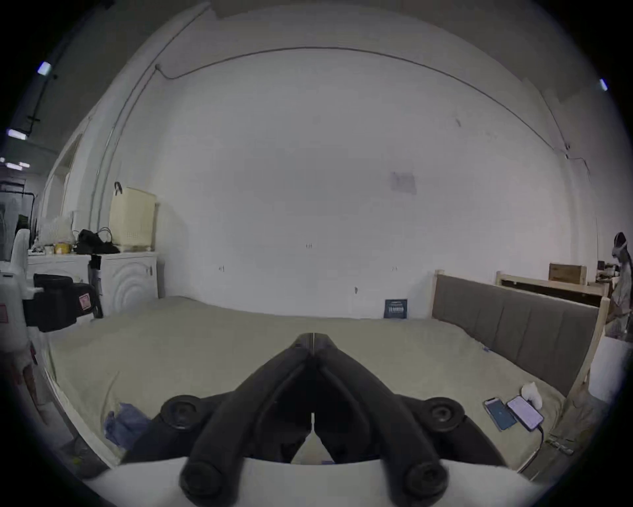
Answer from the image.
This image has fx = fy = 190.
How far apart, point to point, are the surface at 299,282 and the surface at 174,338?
0.82 m

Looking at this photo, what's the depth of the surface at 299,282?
1.24 m

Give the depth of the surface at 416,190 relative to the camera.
1.22 m

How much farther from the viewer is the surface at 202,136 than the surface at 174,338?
0.64 m

